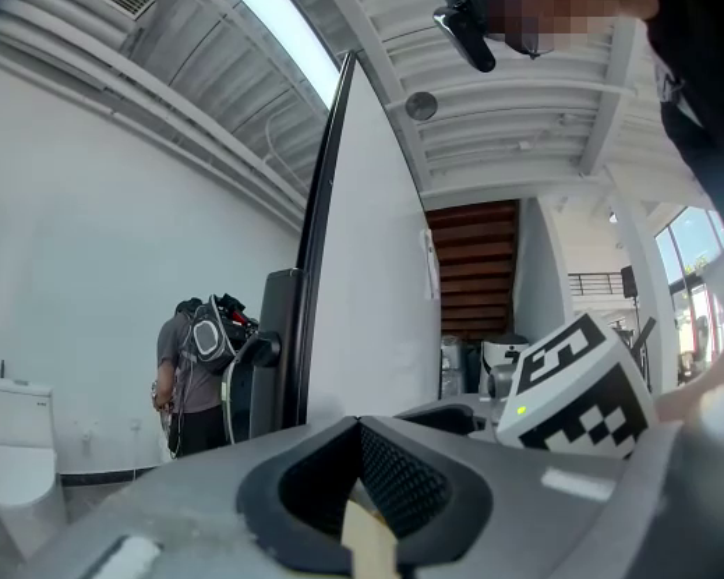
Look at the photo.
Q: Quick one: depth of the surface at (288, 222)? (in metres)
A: 2.08 m
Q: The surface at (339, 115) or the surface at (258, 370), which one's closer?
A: the surface at (258, 370)
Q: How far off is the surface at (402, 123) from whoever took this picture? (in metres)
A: 1.24 m
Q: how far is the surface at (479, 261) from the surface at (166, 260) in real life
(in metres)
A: 2.95 m
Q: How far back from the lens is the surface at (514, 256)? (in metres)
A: 2.05 m
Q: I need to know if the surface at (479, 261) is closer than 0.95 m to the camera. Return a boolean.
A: false
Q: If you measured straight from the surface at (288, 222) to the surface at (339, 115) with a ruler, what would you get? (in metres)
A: 2.04 m
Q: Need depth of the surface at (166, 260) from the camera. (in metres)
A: 1.04 m
